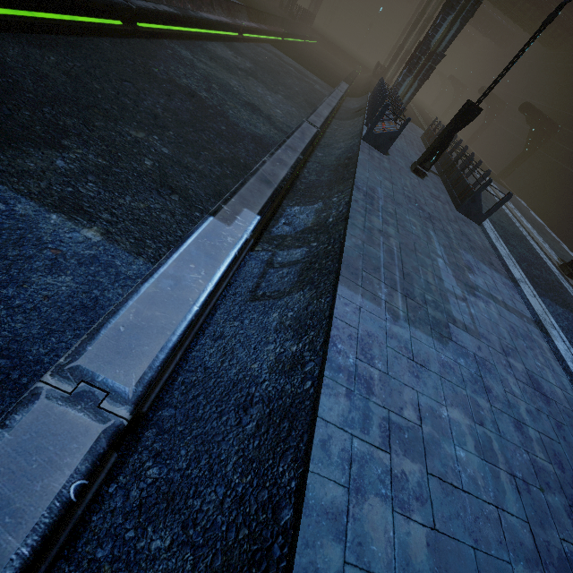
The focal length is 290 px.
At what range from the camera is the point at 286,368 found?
317 cm

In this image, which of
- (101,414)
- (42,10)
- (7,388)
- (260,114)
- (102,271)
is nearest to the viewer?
(101,414)

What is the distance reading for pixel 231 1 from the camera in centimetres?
1731

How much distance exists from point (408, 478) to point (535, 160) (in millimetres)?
30731

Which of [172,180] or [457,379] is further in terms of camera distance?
[172,180]

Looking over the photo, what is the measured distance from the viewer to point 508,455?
3.28 metres

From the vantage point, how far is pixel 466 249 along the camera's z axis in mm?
7527

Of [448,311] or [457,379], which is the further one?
[448,311]

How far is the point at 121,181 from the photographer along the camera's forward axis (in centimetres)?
477

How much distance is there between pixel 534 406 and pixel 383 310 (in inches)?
107

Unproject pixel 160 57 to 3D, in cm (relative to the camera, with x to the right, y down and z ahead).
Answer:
(-400, -727, 910)

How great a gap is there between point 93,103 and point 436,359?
7.81 meters

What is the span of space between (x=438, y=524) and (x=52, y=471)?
2.89 metres

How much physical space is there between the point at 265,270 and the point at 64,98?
5.16 meters

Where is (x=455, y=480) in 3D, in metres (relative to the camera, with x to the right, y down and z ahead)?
(1.60, 1.84, 2.72)

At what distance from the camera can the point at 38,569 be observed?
1.86 m

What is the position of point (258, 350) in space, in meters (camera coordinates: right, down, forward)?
(-0.34, 0.78, 3.50)

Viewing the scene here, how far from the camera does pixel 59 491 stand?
1.76 m

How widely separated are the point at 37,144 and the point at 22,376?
381cm

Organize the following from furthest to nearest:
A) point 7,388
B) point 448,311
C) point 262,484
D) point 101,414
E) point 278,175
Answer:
1. point 278,175
2. point 448,311
3. point 7,388
4. point 262,484
5. point 101,414

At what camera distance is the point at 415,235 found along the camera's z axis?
21.2 ft

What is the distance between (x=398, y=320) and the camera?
13.0 ft

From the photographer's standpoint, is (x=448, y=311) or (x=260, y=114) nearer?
(x=448, y=311)
